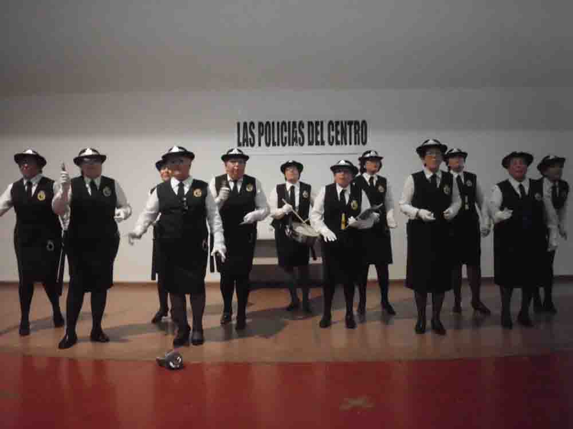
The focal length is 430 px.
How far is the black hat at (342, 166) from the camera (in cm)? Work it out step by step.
Edge pixels: (330, 167), (358, 170)
Real size parallel to the image plane ≈ 26.3 cm
Size in pixels = √((358 − 330)² + (170 − 167)²) = 28 px
Distance from the camera = focal length × real size / size in pixels = 430 × 26.3 / 28 = 403.9 cm
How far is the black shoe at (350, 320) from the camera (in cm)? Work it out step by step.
Edge pixels: (350, 312), (351, 329)
Real size parallel to the image plane ≈ 15.9 cm
Size in pixels = √((351 − 350)² + (329 − 312)²) = 17 px
Distance from the camera = focal length × real size / size in pixels = 430 × 15.9 / 17 = 402.2 cm
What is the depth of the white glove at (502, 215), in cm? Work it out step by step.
Edge pixels: (493, 218), (512, 212)
Real size parallel to the image plane ≈ 18.2 cm
Size in pixels = √((512 − 493)² + (218 − 212)²) = 20 px
Distance from the camera = focal length × real size / size in pixels = 430 × 18.2 / 20 = 391.3 cm
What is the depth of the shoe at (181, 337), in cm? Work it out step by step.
Edge pixels: (180, 329), (180, 347)
Real size parallel to the image plane ≈ 15.0 cm
Size in pixels = 347 − 329 = 18 px
Distance from the camera = focal length × real size / size in pixels = 430 × 15.0 / 18 = 358.3 cm
